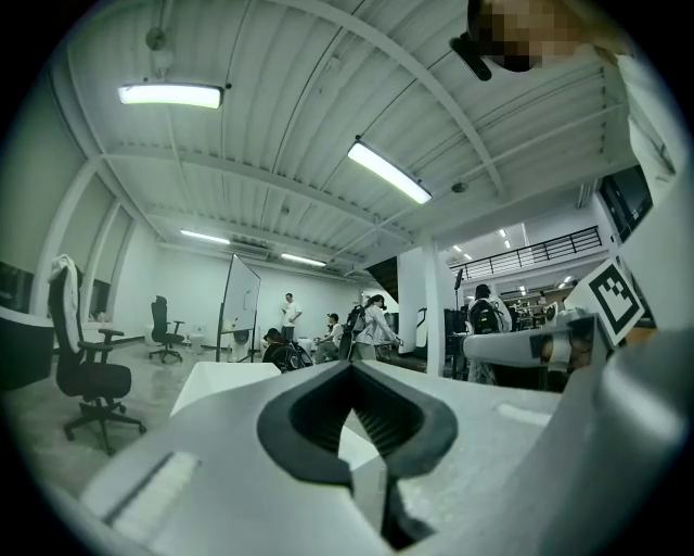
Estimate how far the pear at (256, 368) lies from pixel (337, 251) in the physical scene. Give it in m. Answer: no pear in view
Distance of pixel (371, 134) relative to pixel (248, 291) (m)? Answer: 2.47m
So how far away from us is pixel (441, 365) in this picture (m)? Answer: 2.27m
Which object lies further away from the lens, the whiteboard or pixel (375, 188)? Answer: pixel (375, 188)
